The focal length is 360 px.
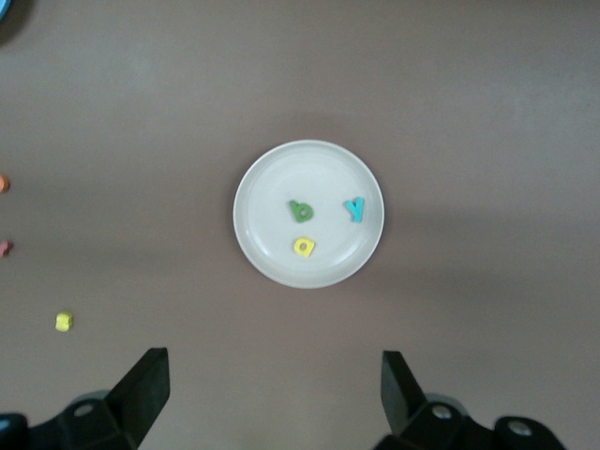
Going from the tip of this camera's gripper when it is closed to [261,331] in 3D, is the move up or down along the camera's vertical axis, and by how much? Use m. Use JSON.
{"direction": "down", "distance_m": 0.099}

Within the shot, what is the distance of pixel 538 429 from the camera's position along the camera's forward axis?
0.306 ft

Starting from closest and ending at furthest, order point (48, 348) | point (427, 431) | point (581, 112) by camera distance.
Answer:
point (427, 431)
point (581, 112)
point (48, 348)

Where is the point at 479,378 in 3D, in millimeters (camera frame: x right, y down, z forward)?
(273, 234, 555)

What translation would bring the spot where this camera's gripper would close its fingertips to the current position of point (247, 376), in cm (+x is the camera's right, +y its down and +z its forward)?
(-7.6, 17.5, 40.2)

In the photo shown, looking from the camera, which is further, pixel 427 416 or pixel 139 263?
pixel 139 263

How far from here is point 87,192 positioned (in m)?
0.501

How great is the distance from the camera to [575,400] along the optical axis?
1.837 feet

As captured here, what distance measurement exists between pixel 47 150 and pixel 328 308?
0.449 meters

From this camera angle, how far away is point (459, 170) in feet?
1.587

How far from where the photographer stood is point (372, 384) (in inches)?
22.15

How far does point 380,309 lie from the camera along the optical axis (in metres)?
0.533

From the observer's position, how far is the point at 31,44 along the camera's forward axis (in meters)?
0.458

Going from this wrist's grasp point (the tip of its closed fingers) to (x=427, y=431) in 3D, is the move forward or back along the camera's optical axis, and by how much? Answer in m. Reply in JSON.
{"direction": "back", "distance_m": 0.068}

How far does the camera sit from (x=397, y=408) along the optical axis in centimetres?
12.3

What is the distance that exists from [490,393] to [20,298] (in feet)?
2.418

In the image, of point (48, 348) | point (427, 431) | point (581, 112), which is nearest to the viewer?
point (427, 431)

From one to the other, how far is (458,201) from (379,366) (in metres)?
0.273

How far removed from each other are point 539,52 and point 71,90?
23.57 inches

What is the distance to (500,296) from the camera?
52.4cm

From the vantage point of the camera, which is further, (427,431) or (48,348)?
(48,348)

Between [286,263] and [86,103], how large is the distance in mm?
340

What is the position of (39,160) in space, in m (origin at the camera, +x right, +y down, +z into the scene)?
(-0.360, -0.090, 0.493)

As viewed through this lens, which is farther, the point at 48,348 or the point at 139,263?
the point at 48,348

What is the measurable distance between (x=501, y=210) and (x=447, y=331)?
19.2 cm

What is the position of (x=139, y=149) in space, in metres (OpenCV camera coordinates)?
(-0.219, -0.104, 0.486)

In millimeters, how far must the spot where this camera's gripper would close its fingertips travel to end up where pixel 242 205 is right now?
338
